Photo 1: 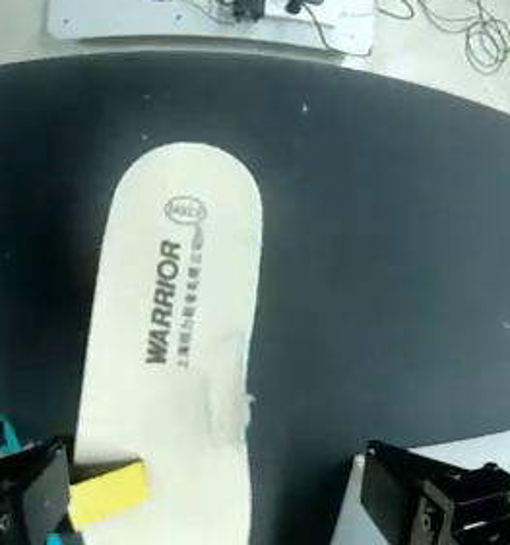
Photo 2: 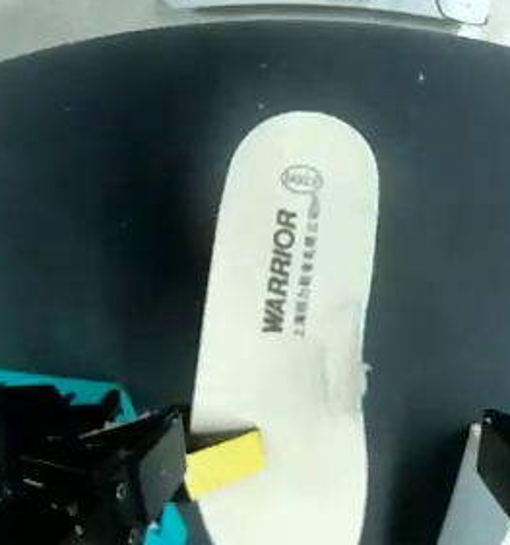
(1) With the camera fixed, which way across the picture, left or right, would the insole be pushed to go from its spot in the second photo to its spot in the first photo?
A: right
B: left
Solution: B: left
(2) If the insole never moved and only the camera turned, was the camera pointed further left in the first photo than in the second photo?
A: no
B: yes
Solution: A: no
